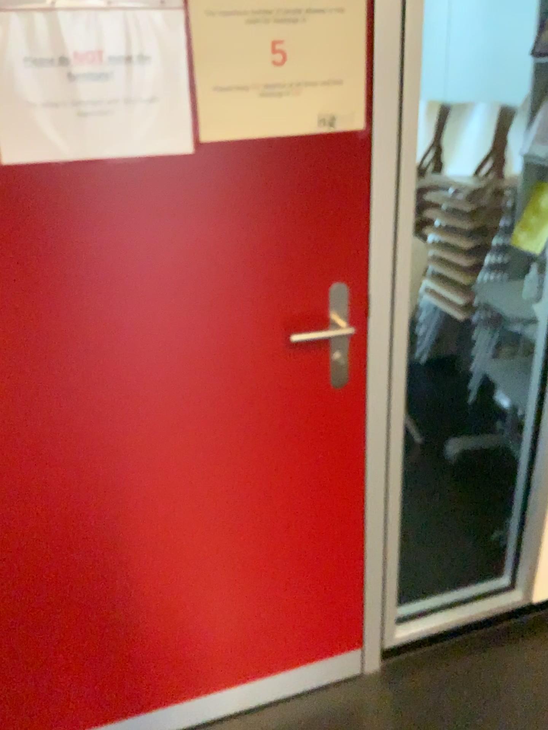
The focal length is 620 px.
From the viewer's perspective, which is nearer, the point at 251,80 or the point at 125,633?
the point at 251,80

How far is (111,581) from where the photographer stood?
133 centimetres

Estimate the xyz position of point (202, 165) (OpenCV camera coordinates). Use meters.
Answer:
(-0.12, -0.33, 1.05)

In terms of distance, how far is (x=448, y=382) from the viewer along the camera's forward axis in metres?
3.19

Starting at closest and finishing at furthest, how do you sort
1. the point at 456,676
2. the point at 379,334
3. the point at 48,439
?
1. the point at 48,439
2. the point at 379,334
3. the point at 456,676

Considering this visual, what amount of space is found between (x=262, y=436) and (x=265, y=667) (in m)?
0.68

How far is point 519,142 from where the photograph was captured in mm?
2553

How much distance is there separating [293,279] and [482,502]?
60.9 inches

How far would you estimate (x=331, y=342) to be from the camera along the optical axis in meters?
1.26

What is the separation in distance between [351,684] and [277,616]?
349mm

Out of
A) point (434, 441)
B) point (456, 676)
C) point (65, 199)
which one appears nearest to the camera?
point (65, 199)

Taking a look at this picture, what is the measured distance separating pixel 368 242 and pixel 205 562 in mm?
784

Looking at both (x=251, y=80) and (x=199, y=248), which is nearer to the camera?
(x=251, y=80)

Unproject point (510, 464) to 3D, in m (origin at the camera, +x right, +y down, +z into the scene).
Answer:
(0.96, 0.44, 2.50)

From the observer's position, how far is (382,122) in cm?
112

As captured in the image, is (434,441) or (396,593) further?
(434,441)

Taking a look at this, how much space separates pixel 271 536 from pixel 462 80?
2.37 meters

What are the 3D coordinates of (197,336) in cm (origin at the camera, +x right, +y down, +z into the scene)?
(-14, -4, 117)

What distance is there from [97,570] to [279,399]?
531 mm

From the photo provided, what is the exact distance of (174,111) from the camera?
1003 millimetres

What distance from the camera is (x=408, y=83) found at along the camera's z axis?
1.10m

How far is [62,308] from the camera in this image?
108cm

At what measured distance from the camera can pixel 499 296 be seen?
2.65m
